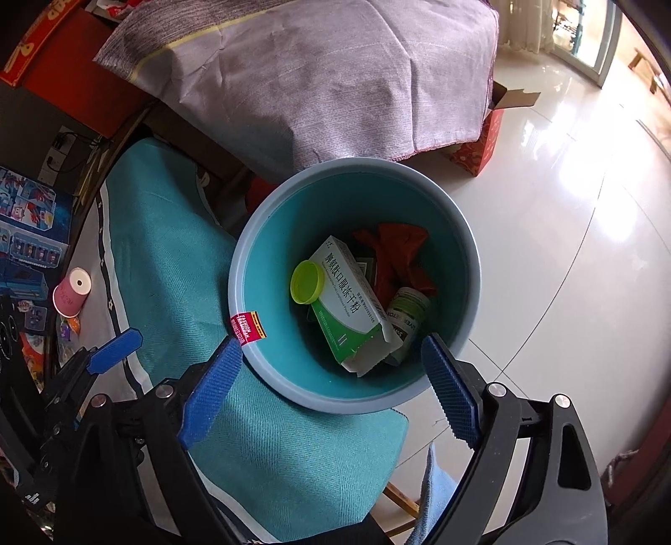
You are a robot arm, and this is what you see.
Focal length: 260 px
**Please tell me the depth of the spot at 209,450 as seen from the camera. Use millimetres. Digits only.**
167

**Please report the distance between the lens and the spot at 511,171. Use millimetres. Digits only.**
572

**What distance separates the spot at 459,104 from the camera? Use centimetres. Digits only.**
29.8

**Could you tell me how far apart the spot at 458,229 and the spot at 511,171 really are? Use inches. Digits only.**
24.2

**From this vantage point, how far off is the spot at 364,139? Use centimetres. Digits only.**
24.9

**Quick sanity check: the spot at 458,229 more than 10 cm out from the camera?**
yes

